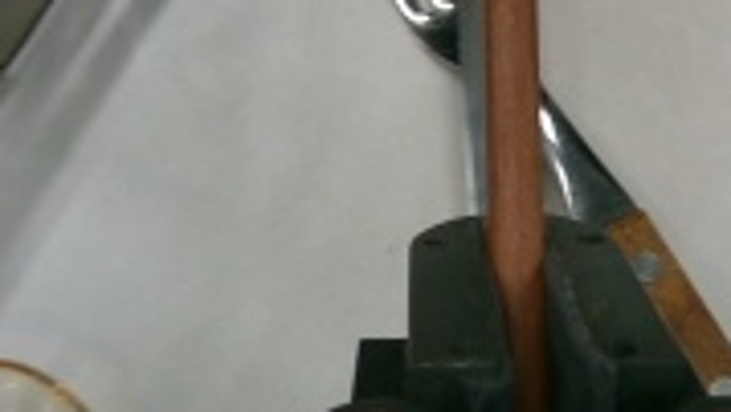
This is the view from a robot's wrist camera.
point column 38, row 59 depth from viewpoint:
20.6 cm
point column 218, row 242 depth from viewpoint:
18.7 cm
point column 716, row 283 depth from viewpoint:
17.3 cm
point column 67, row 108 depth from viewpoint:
20.1 cm
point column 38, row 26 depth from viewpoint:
20.9 cm
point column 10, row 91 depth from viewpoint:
20.4 cm
